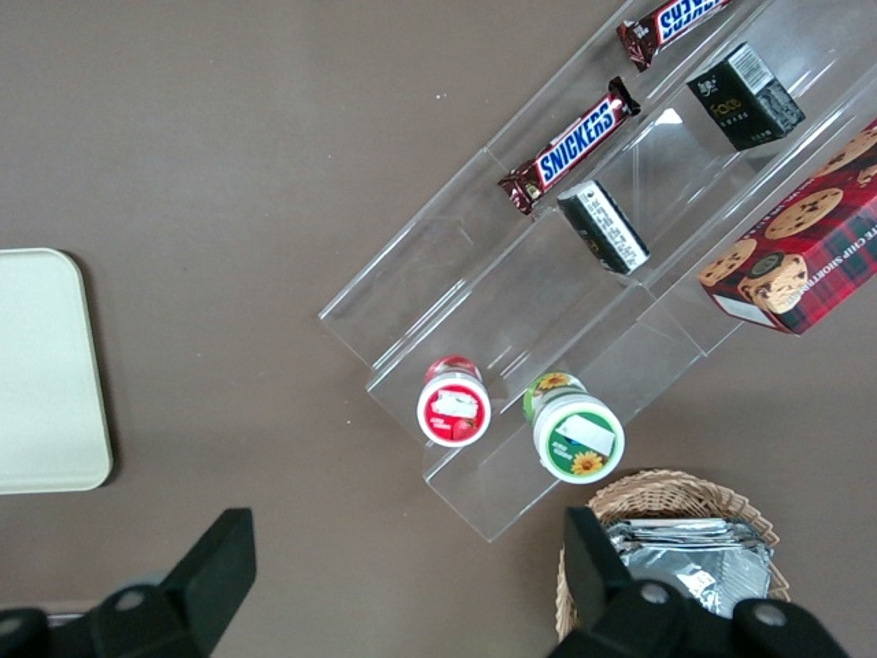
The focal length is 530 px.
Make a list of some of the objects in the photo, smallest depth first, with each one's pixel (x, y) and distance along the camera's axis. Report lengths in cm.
1. red cookie box: [809, 254]; 30.7 cm
2. white green yogurt cup: [578, 439]; 33.0 cm
3. small black box: [740, 93]; 37.9 cm
4. chocolate bar: [596, 218]; 39.4 cm
5. chocolate bar: [526, 184]; 48.8 cm
6. silver foil packet: [717, 562]; 52.3 cm
7. wicker basket: [651, 494]; 55.8 cm
8. white plastic tray: [54, 437]; 57.8 cm

